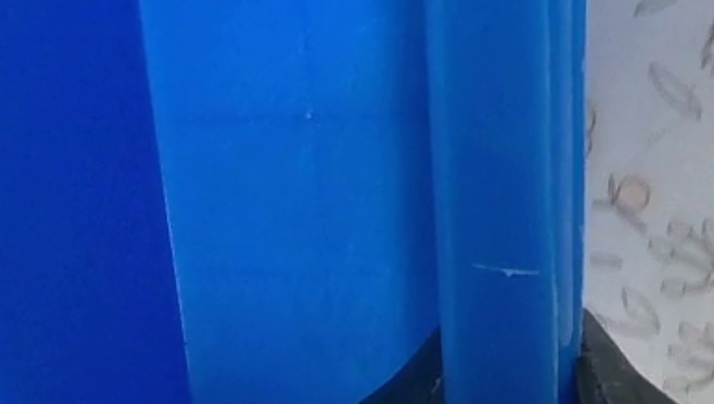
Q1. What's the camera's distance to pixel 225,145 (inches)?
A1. Around 7.6 inches

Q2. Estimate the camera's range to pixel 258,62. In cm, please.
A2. Around 18.5 centimetres

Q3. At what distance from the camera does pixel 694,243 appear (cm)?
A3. Around 15.8 centimetres

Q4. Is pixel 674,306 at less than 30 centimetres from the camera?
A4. Yep

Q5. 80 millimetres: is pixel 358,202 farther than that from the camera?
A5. Yep

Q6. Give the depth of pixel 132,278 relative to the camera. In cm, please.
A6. Around 20.6 centimetres

